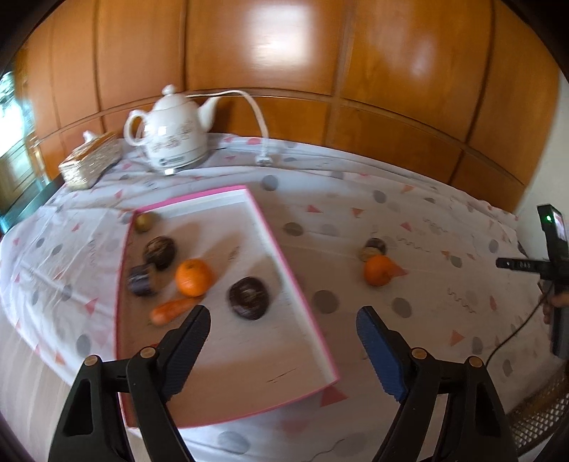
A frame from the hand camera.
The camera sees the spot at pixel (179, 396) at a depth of 14.9 cm.
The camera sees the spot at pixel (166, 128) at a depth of 35.1 cm.
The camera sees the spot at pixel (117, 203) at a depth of 34.0 cm.
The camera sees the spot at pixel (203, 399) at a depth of 15.2 cm.
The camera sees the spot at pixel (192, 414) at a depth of 13.9 cm.
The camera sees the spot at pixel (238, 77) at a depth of 39.8 cm.
